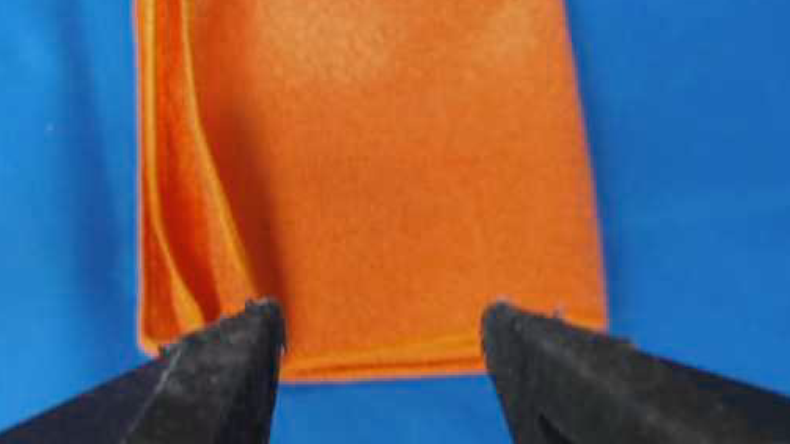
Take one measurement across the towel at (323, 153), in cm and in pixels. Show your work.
Real size ≈ 14.6 cm
Edges: (140, 164), (585, 139)
Size in pixels = sqrt((585 - 140)^2 + (164 - 139)^2) = 446 px
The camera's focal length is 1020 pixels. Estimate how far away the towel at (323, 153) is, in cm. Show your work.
Depth = focal length * real size / size in pixels = 1020 * 14.6 / 446 = 33.4 cm
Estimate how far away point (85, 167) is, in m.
0.348
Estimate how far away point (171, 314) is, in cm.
31.9
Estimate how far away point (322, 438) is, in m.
0.322
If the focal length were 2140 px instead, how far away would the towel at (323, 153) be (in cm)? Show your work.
Depth = focal length * real size / size in pixels = 2140 * 14.6 / 446 = 70.1 cm
